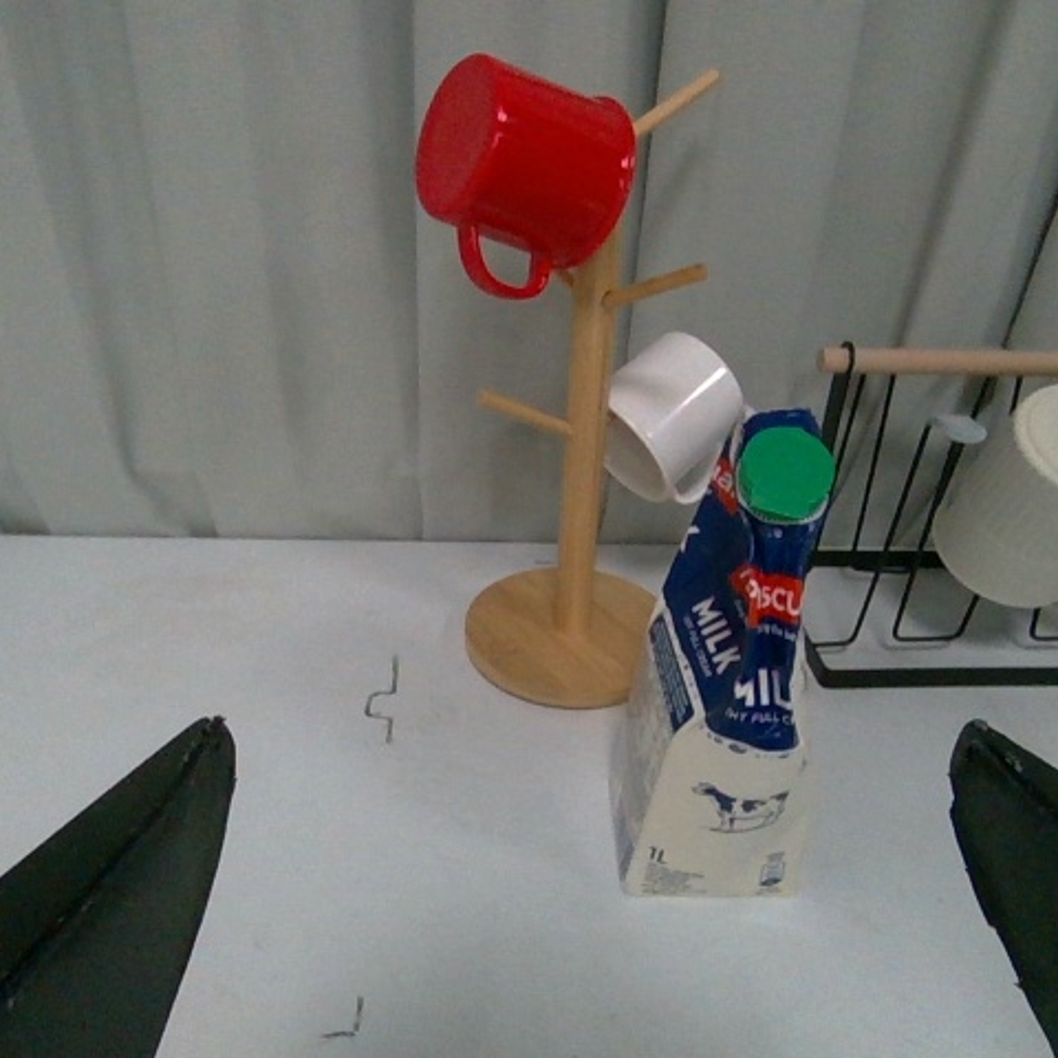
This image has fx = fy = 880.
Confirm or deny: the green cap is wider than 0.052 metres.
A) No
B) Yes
A

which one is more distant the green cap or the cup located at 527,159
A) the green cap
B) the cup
B

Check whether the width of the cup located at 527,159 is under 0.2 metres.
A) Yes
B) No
A

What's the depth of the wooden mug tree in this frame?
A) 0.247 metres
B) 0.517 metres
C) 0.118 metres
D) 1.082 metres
B

